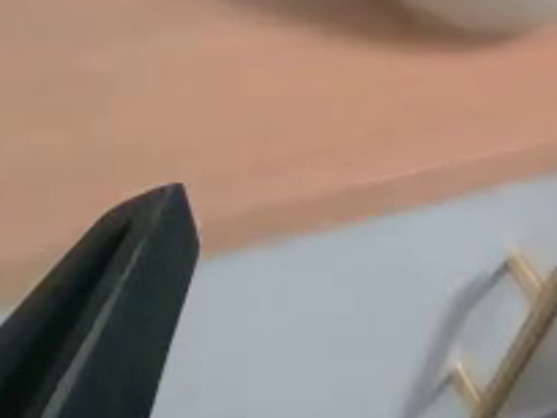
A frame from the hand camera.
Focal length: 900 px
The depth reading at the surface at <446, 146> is 234 millimetres.
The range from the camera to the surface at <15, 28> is 240 millimetres.
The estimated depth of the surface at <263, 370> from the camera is 333 millimetres.
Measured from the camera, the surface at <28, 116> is 219 millimetres away.
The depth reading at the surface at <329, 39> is 258 millimetres.
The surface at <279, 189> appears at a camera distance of 215 millimetres.
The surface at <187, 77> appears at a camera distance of 237 millimetres.
